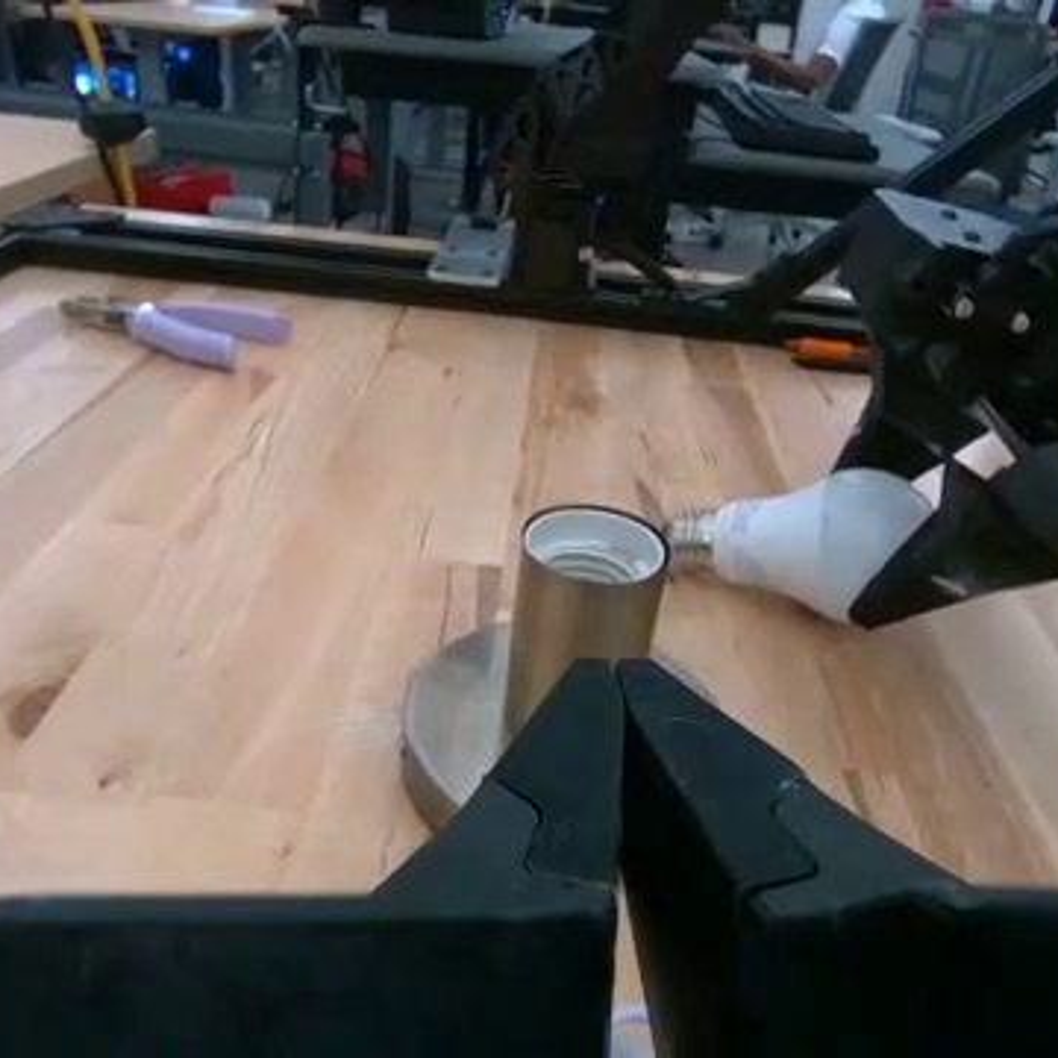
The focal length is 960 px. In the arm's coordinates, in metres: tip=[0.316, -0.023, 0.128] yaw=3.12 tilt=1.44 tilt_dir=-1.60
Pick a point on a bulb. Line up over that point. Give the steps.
Bulb: at (803, 545)
Spot straight below the gripper: below the picture
Error right in the picture ≈ 0.097 m
Error up in the picture ≈ 0.229 m
Picture right, in the arm's axes = (cos(yaw), sin(yaw)) = (cos(3.12), sin(3.12)) = (-1.000, 0.022)
Picture up, in the arm's axes = (-sin(yaw), cos(yaw)) = (-0.022, -1.000)
Move = error right × picture right + error up × picture up = 0.097 × (-1.000, 0.022) + 0.229 × (-0.022, -1.000) = (-0.102, -0.227) m
Target = tip + move = (0.316, -0.023) + (-0.102, -0.227) = (0.214, -0.250) m
Distance to move = √((-0.102)² + (-0.227)²) = 0.249 m
Lined up to begin with (within 0.02 m)? 0.249 ≥ 0.02, so no
